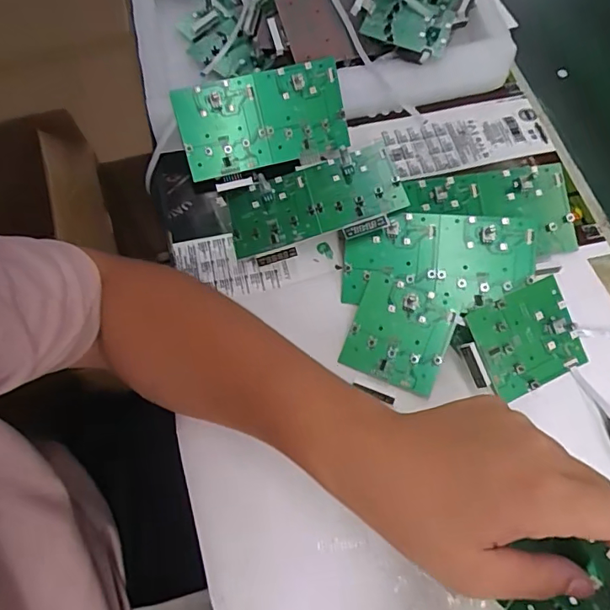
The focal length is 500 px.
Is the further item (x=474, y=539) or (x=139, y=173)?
(x=139, y=173)

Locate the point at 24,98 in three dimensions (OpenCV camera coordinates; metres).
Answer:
(-0.495, -0.363, 0.874)

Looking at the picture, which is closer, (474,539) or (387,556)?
(474,539)

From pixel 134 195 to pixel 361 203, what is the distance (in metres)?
0.390

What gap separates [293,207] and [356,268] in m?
0.078

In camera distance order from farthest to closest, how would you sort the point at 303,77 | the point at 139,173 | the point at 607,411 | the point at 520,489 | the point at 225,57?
the point at 139,173 → the point at 225,57 → the point at 303,77 → the point at 607,411 → the point at 520,489

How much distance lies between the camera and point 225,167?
45.5 centimetres

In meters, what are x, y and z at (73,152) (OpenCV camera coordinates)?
(-0.286, -0.188, 0.615)

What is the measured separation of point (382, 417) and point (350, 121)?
32.6cm

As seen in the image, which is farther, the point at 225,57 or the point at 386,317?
the point at 225,57

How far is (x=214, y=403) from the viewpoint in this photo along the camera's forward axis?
0.980 feet

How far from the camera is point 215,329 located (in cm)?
31.2

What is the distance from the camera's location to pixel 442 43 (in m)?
0.462

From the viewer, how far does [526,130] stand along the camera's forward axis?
48.6 cm

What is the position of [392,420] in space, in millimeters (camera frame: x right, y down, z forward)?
(48, 64, 275)

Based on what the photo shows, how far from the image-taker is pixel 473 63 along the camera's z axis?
1.565ft

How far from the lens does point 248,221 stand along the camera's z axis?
0.436 m

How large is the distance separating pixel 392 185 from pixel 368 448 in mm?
236

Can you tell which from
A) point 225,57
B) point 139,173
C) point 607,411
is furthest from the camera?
point 139,173

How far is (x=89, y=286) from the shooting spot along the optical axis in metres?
0.329

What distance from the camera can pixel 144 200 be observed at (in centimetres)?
68.1

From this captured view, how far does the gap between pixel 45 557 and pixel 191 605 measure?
0.173m

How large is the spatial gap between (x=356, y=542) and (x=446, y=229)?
24.6cm
